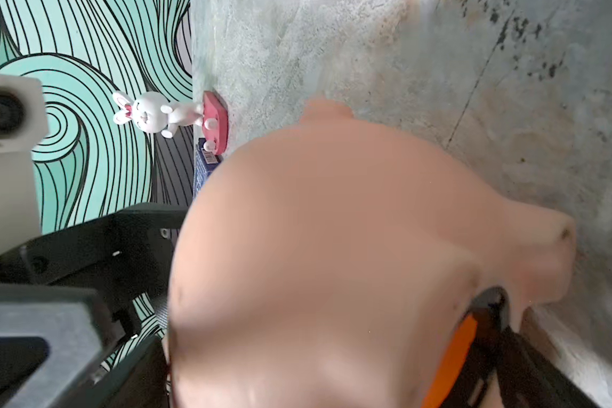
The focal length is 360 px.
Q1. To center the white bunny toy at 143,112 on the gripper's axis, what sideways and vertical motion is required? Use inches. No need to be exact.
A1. 8 to the left / 2 down

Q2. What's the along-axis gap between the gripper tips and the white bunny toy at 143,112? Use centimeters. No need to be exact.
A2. 31

